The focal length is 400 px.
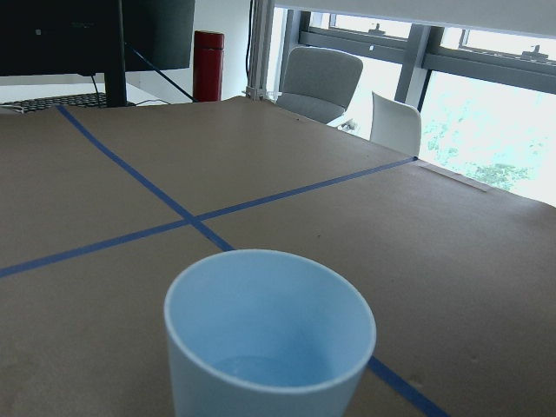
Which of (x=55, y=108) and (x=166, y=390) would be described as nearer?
(x=166, y=390)

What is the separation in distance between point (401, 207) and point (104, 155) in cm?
36.5

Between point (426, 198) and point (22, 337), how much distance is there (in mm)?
432

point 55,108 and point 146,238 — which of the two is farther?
point 55,108

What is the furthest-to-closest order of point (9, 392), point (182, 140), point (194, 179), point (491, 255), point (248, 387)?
point (182, 140) → point (194, 179) → point (491, 255) → point (9, 392) → point (248, 387)

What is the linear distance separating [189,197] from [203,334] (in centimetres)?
24.1

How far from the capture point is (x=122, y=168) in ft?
1.53

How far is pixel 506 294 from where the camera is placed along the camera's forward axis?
1.077 ft

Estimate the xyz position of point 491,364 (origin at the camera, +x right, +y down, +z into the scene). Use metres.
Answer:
(0.136, 0.100, 0.255)

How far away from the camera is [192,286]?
0.18 metres

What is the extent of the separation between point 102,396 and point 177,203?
225mm

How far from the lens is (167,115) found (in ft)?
2.30

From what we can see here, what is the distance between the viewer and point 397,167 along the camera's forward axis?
588mm

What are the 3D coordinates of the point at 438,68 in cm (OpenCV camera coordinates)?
(77.9, -67.5, 194.7)

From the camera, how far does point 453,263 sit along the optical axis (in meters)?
0.36

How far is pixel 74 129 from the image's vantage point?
574mm

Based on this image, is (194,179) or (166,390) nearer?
(166,390)

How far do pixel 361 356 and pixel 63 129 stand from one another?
1.789ft

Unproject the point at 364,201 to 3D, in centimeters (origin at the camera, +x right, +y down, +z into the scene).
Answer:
(10.0, -0.7, 46.5)

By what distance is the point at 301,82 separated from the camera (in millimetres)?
2055

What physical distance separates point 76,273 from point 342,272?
20.2 cm

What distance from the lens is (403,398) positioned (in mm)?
224

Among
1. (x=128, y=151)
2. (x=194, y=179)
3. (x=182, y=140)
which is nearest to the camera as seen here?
(x=194, y=179)
